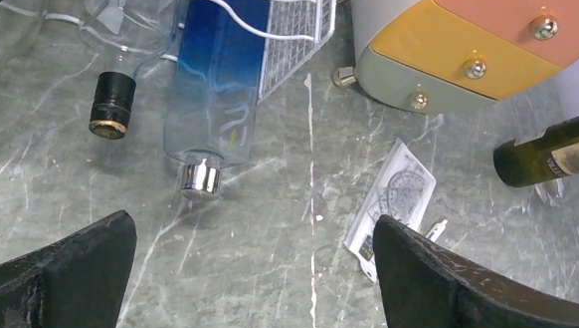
How far is the blue-tinted bottle at [218, 77] from me, looking through this camera? No need to be exact. ~384 millimeters
If I'm looking through this camera, how far away is the surface at [244, 14]? No need to be exact. ~384 millimeters
Estimate the camera's range to the surface at [541, 315]. No need to be exact. ~67 millimeters
How much greater is the camera distance to the surface at [65, 1] than to the surface at [441, 307]? No need to be exact. ~289 millimeters
For this image, determine the depth of the surface at [368, 281]. No need to be exact. ~476 millimeters
Based on this photo, what's the distance between the blue-tinted bottle at [218, 77] and the surface at [65, 1]? No need to be exact. ~155 millimeters
What's the 3D distance the surface at [244, 14] to the surface at [251, 88]? No need to be exact. ~66 millimeters
What's the range from the camera to the surface at [251, 88]? No need to be exact. ~405 millimeters
